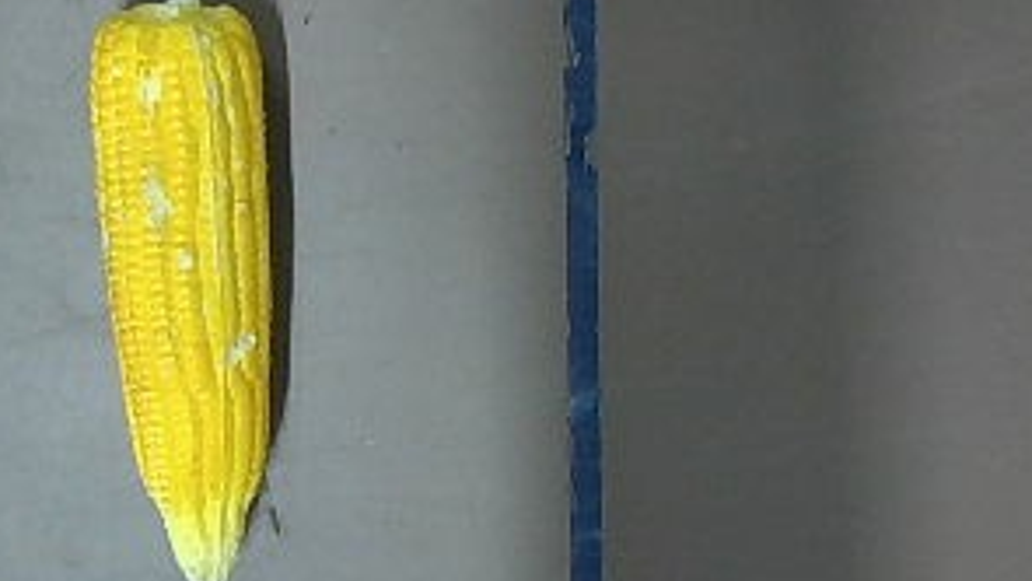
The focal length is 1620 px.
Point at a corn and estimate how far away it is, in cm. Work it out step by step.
Position in the image: (173, 64)
Edges: (109, 297), (266, 288)
Size in the image = √((266 − 109)² + (297 − 288)²) = 157 px
True size ≈ 4.7 cm
Distance from the camera = focal length × true size / size in the image = 1620 × 4.7 / 157 = 48.5 cm
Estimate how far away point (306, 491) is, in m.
0.533
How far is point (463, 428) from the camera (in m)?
0.528
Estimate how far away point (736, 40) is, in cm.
50.4
